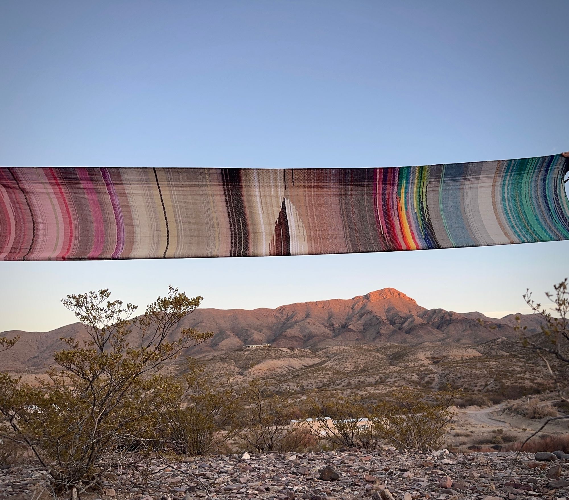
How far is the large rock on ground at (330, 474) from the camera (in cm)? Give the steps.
Edges: (319, 475), (339, 475)
Real size ≈ 19.0 cm
Size in the image = 339 − 319 = 20 px
Focal length ≈ 410 px
Depth = focal length × real size / size in the image = 410 × 19.0 / 20 = 389.5 cm
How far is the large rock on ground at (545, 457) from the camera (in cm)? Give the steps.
Edges: (534, 456), (556, 456)
Real size ≈ 21.5 cm
Size in the image = 556 − 534 = 22 px
Depth = focal length × real size / size in the image = 410 × 21.5 / 22 = 400.7 cm
